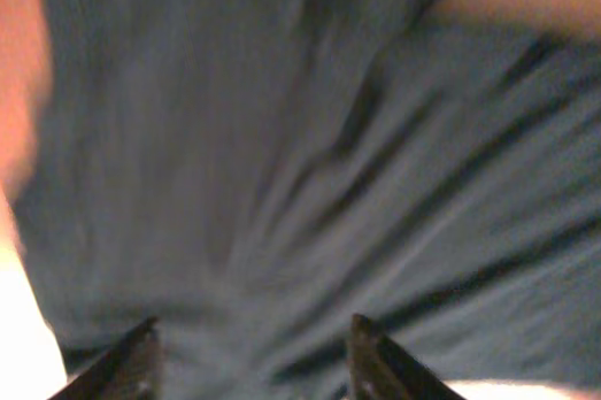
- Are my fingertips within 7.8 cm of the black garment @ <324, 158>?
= No.
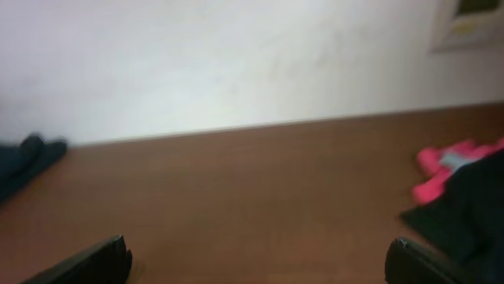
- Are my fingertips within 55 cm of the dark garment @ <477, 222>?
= Yes.
